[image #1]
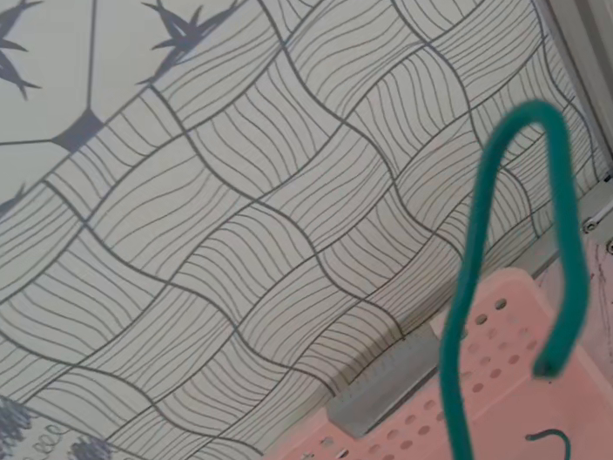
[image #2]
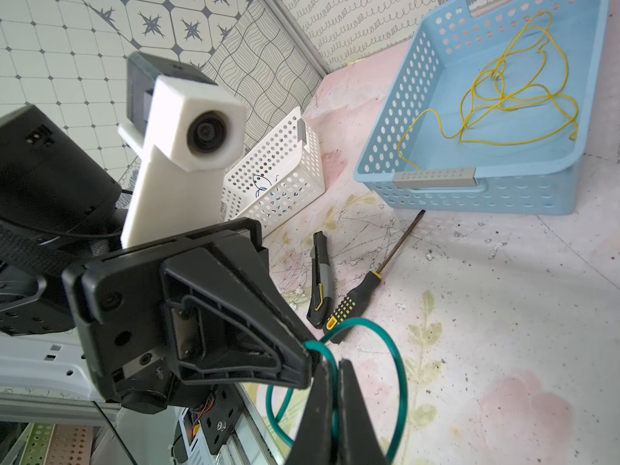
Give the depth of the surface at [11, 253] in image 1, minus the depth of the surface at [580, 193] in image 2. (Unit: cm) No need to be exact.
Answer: 13 centimetres
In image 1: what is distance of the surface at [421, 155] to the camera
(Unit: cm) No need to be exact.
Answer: 38 centimetres
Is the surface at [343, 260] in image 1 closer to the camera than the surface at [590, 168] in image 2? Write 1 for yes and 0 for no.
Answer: 0
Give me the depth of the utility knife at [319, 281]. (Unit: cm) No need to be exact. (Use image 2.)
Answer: 37 centimetres
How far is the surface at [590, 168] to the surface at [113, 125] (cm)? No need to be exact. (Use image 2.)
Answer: 77 centimetres
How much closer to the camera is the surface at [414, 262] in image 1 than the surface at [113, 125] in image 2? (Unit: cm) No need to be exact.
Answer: 15 centimetres
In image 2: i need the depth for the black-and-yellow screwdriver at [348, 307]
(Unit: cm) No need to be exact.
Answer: 31 centimetres
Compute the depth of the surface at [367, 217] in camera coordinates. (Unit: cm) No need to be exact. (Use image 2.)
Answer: 39 centimetres
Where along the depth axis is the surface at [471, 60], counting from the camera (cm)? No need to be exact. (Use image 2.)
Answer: 38 centimetres
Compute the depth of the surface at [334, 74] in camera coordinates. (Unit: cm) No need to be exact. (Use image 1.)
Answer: 34 centimetres
